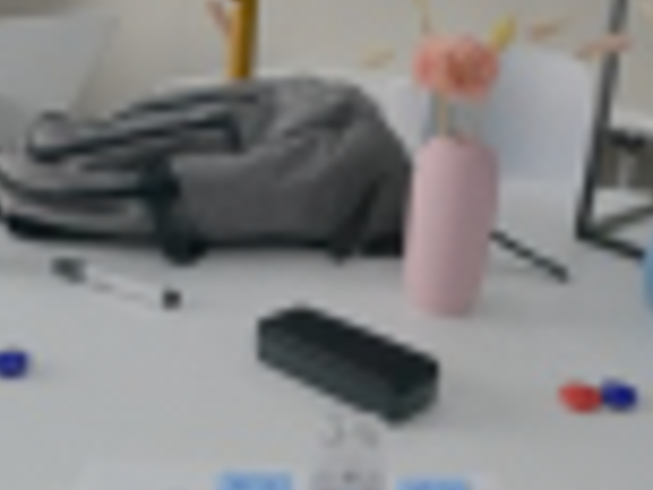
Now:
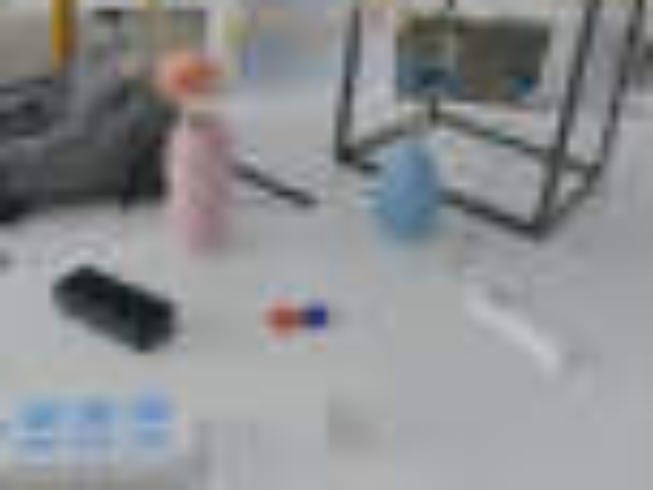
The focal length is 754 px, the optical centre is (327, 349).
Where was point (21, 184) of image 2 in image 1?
[204, 213]
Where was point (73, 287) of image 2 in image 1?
[286, 330]
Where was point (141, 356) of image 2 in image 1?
[395, 430]
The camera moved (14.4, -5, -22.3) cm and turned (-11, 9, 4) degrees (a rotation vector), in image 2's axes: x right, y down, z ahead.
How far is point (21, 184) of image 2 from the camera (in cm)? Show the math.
Match in image 1: (204, 213)
Lens distortion: too large to triangulate
Depth by eye ≈ 90.0 cm
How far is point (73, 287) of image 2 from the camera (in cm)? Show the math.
Match in image 1: (286, 330)
Lens distortion: too large to triangulate
Depth by eye ≈ 74.6 cm
